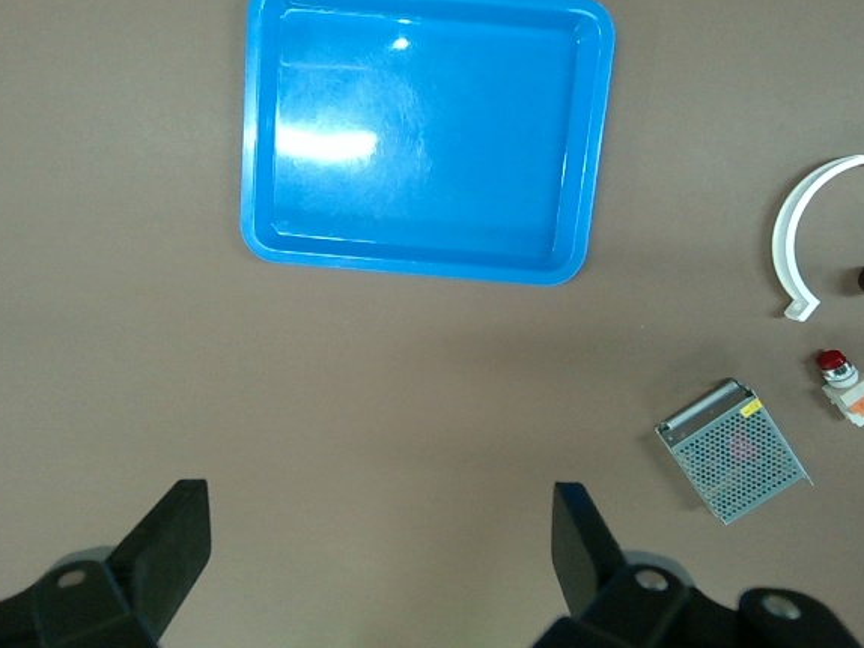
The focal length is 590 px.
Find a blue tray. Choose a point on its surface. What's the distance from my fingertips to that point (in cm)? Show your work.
Where the fingertips would meet: pixel (380, 514), depth ≈ 16.4 cm
Blue tray: pixel (423, 118), depth ≈ 56.5 cm
Forward = object depth - fingertip depth = 56.5 - 16.4 = 40.1 cm
Right of the fingertips ≈ 1.7 cm
Down from the fingertips ≈ -23.2 cm
Distance = √(forward² + right² + down²) = √(40.1² + 1.7² + (-23.2)²) = 46.4 cm
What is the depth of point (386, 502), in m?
0.641
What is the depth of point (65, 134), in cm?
56.8
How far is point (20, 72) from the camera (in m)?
0.557
